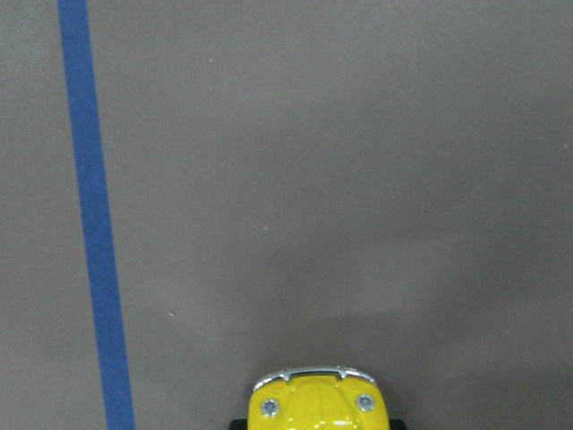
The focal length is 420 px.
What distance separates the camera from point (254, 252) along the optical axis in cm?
16.2

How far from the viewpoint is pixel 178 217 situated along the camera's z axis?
0.524ft

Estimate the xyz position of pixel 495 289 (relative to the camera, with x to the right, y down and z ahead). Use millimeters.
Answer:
(86, 30, 171)

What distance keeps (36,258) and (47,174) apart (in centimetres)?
3.2

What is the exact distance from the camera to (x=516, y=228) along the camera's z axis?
0.562ft

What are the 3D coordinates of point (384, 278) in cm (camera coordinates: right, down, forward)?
(3.9, 2.5, 16.7)

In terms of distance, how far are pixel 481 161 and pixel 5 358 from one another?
20.0 centimetres

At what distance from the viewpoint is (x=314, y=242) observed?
6.47 inches

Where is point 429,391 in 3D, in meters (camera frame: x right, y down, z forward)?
(0.058, 0.071, 0.170)

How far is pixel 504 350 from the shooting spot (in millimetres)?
172

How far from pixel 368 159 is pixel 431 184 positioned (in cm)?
2.8

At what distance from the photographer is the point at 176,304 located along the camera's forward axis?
160 mm

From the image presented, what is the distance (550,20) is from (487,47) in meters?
0.030

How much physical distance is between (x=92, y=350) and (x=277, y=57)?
133mm

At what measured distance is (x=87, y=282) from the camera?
157 mm

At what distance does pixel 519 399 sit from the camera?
173mm

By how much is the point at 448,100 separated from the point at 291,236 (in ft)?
0.275

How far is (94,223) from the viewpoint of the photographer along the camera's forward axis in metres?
0.157
